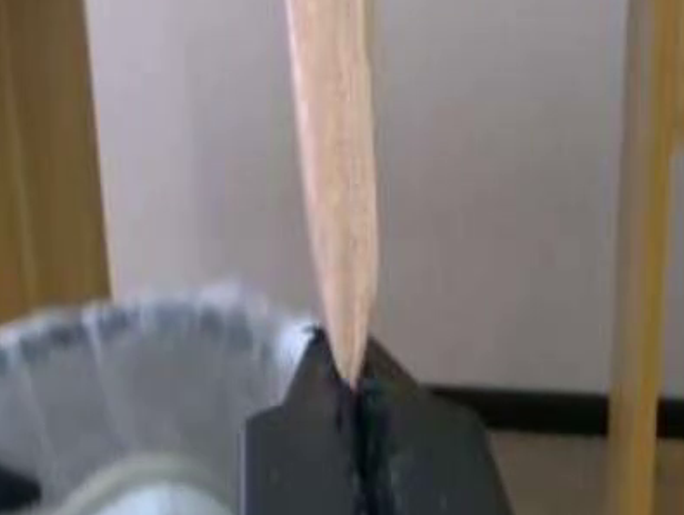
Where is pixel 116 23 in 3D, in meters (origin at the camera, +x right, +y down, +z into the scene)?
(-0.361, -0.278, 1.352)

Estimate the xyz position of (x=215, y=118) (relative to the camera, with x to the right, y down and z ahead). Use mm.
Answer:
(-200, -160, 1332)

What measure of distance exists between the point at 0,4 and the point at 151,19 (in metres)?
0.444

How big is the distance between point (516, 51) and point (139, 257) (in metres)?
0.648

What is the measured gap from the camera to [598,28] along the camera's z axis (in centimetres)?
117.3

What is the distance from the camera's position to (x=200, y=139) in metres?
1.343

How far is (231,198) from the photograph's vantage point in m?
1.344

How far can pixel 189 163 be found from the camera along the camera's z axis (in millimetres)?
1356

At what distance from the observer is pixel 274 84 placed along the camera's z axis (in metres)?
1.293

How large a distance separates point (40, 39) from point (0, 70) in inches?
3.19

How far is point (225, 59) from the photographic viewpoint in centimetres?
131.3

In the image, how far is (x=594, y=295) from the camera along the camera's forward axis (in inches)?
47.77

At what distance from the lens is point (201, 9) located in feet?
4.305

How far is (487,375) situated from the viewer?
1.270 meters

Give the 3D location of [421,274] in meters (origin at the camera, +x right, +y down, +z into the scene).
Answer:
(0.117, 0.022, 1.279)

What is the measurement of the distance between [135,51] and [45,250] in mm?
446
